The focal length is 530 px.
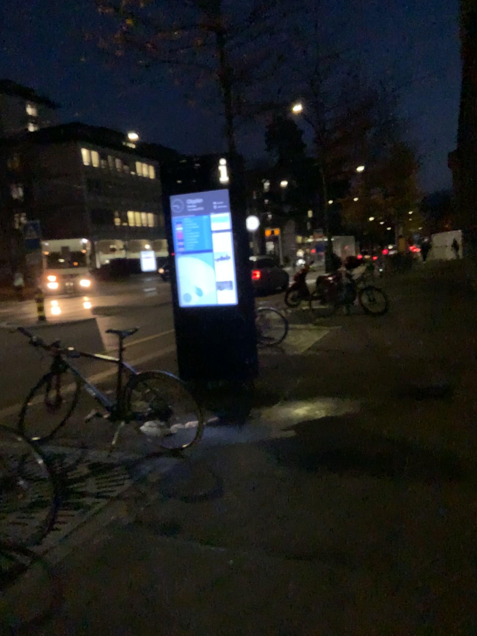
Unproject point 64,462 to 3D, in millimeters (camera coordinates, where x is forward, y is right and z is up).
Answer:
(3908, -1267, -1108)

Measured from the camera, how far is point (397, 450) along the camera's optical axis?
3.90 m

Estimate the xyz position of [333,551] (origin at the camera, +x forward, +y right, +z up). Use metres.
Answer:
(2.62, 0.47, -1.18)

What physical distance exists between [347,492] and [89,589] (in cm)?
159

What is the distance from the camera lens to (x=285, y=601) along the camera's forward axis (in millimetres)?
2271

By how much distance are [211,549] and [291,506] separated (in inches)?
23.9

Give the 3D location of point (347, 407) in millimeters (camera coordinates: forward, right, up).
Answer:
(4949, 1025, -895)

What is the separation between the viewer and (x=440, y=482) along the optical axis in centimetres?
334

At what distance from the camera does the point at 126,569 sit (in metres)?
2.56

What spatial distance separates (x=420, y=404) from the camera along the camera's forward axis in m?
4.88

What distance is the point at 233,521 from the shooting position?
2.96m

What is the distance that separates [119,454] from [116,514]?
94 centimetres

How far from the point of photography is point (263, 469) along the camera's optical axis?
366 centimetres

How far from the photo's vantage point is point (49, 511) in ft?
10.4

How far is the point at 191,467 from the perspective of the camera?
376cm
